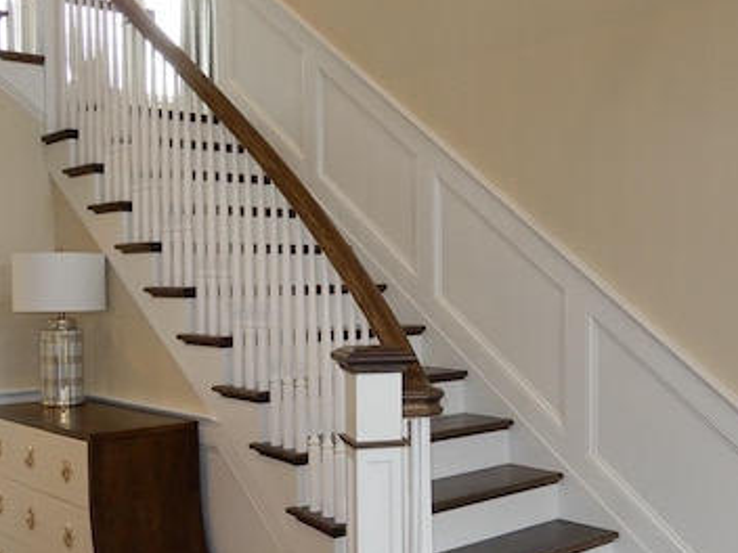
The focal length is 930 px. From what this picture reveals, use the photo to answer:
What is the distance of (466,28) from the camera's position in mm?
4019

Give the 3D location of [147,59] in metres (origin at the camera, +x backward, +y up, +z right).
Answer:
(-4.14, 0.95, -0.98)

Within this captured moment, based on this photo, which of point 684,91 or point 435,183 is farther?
point 435,183

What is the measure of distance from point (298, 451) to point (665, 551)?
1.35 m

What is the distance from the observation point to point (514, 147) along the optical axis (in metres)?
3.80

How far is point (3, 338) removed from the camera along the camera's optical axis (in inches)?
175

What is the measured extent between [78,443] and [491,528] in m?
1.54

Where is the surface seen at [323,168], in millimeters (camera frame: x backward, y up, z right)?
(-4596, 526, -222)

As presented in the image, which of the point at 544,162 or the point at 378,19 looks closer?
the point at 544,162

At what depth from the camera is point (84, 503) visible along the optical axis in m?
3.33

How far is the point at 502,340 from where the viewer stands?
3788mm

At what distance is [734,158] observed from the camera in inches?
124

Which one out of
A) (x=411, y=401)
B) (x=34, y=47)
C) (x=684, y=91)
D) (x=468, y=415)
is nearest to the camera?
(x=411, y=401)

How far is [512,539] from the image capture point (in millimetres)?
3297

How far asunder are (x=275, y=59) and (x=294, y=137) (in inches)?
17.6

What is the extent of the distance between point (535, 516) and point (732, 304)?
105 cm

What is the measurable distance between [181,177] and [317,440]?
151 cm

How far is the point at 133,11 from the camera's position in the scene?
4.13 m

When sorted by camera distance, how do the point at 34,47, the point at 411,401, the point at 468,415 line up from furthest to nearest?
1. the point at 34,47
2. the point at 468,415
3. the point at 411,401

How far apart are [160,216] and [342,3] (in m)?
1.50

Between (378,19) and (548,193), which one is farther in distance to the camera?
(378,19)

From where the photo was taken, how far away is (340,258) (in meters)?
2.95

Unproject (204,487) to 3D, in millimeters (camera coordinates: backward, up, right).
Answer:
(-3545, -815, -636)
